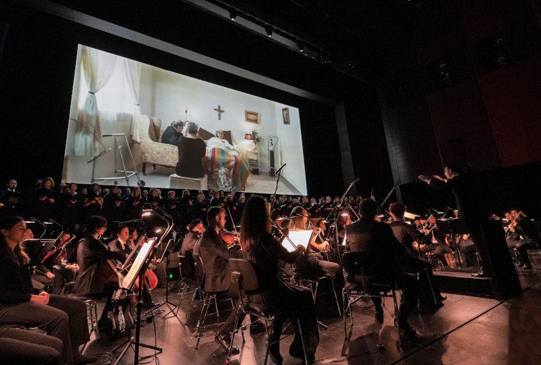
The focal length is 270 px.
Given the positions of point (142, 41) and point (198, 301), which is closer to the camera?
point (198, 301)

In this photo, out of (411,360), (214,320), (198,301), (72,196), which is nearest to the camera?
(411,360)

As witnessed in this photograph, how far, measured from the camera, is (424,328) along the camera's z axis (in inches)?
117

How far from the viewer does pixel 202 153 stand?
31.0ft

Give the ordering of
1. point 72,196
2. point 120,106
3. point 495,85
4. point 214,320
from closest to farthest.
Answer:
point 214,320, point 72,196, point 120,106, point 495,85

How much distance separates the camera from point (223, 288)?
3.18 metres

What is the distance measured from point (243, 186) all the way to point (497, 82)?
9845mm

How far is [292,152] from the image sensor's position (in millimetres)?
12539

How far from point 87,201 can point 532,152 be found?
13430mm

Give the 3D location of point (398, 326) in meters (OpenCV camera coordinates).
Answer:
(1.24, 1.39, 2.63)

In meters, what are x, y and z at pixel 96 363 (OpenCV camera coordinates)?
(-1.65, 1.71, 2.58)

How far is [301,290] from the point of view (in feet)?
7.86

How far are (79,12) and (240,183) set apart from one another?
22.7ft

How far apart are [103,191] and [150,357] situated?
5.65 m

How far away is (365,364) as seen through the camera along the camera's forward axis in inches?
88.8

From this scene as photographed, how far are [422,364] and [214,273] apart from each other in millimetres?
2161

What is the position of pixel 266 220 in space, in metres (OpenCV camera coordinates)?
(-0.03, 0.34, 2.45)

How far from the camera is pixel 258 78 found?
11852 millimetres

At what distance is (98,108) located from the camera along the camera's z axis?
774cm

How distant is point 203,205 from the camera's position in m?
8.34

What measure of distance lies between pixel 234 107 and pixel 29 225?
7.35 meters

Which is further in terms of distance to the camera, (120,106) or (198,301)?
(120,106)

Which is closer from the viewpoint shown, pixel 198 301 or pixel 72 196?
pixel 198 301
